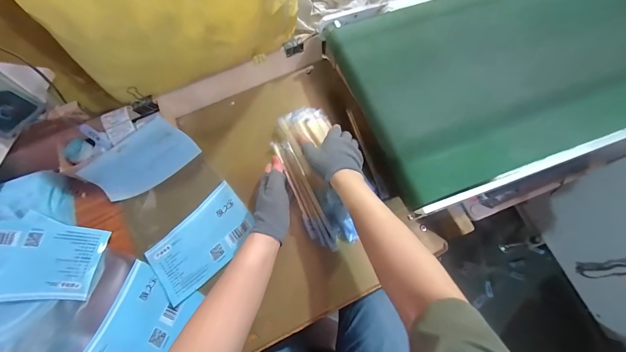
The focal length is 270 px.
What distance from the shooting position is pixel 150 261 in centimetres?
48.0

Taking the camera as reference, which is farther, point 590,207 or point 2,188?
point 590,207

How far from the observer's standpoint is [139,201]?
518 millimetres

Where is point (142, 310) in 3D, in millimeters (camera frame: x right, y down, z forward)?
(-294, 231, 458)

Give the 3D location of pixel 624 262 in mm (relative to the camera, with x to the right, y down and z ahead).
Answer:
(755, 209, 646)

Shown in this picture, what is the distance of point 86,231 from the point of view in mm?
480

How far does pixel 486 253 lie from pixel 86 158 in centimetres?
116.8

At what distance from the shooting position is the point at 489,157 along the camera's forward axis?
0.428 metres

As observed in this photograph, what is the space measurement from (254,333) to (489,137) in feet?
1.680

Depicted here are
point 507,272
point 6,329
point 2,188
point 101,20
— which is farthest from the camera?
point 507,272

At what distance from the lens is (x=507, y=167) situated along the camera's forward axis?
16.38 inches

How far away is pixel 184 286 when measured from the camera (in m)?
0.467

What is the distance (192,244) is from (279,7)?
44.1 centimetres

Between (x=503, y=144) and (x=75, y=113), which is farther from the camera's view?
(x=75, y=113)

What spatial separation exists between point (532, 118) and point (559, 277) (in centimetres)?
74.5

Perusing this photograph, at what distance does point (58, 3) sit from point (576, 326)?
1.415 metres

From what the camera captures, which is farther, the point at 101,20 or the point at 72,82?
the point at 72,82

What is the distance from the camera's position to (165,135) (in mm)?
515

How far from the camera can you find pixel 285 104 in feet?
2.034

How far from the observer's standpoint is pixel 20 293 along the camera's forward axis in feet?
1.425

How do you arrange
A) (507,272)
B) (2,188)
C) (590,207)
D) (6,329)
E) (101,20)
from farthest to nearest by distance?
1. (507,272)
2. (590,207)
3. (2,188)
4. (6,329)
5. (101,20)

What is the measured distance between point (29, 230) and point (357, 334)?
59.2 cm

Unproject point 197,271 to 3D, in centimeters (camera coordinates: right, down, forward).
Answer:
(-20.7, 17.2, 47.6)
